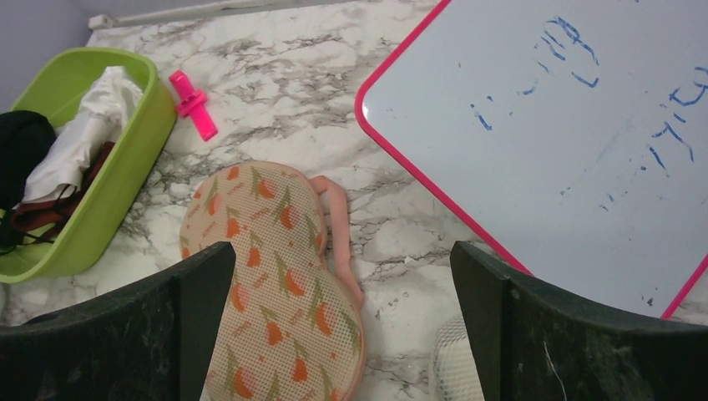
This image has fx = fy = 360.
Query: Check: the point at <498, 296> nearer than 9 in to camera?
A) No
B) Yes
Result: B
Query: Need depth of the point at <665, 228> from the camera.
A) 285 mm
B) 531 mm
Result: A
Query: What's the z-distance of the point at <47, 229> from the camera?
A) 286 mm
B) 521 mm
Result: B
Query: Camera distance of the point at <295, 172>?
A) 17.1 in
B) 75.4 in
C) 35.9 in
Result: A
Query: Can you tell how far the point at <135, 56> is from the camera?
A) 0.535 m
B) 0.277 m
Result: A
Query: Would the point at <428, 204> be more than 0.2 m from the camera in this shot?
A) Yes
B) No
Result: A
